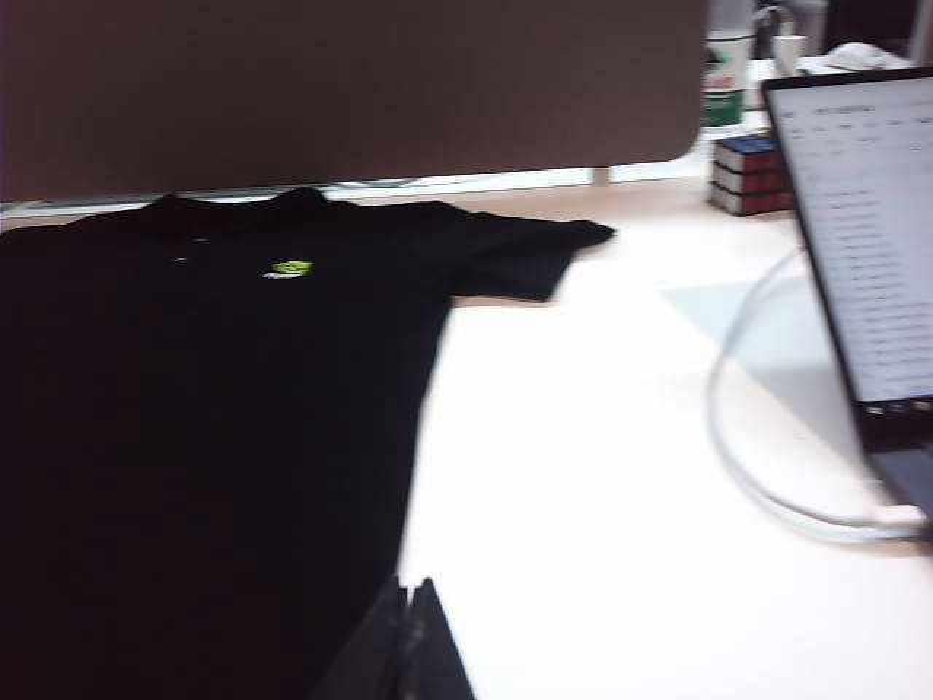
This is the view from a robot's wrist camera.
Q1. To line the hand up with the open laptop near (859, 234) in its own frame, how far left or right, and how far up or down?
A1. Right 7.5in, then down 1.6in

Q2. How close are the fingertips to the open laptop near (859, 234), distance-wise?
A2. About 12.3in

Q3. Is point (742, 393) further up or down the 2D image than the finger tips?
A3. Up

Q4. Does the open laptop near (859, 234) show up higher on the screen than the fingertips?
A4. Yes

